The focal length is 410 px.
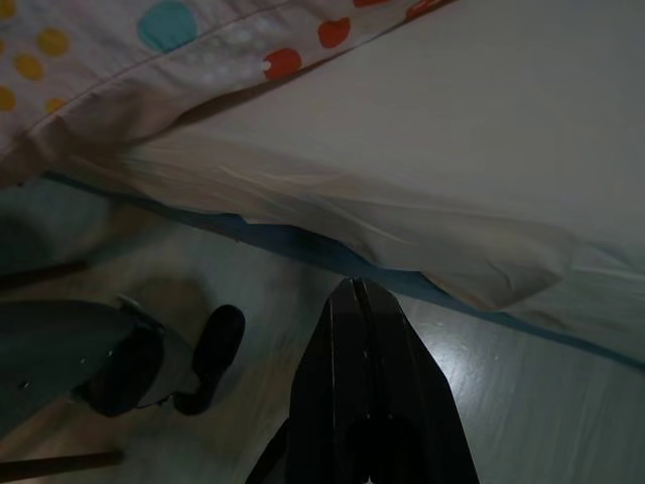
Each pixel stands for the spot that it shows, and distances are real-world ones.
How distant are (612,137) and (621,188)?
32 mm

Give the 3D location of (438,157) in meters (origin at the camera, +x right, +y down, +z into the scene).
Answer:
(0.077, -0.051, 0.268)

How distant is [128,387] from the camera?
0.38 m

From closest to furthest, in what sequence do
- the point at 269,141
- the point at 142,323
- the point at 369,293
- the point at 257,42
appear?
the point at 369,293 < the point at 257,42 < the point at 269,141 < the point at 142,323

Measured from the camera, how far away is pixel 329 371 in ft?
0.24

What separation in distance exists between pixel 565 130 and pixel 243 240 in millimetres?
566

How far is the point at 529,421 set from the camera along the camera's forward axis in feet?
2.10

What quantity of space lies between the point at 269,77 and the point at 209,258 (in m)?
0.58

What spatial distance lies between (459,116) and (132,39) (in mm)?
201

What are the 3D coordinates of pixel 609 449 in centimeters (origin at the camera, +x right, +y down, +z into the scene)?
(43.4, 32.1, 61.5)

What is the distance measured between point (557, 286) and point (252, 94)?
255 millimetres

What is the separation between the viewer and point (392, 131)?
27.4 centimetres

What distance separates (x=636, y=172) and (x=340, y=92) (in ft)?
0.63

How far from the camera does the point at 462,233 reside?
0.28m

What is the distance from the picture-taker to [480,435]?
25.65 inches

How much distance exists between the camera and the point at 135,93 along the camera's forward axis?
24.3 centimetres

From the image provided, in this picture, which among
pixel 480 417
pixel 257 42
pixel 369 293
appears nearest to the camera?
pixel 369 293

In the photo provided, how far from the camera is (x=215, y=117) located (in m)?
0.29

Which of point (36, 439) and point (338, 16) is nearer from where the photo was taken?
point (338, 16)

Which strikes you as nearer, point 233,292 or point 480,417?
point 480,417

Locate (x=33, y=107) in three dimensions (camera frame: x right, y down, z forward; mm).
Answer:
(-170, -76, 242)

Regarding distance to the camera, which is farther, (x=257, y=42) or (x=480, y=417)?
(x=480, y=417)

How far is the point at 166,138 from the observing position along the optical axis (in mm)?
309
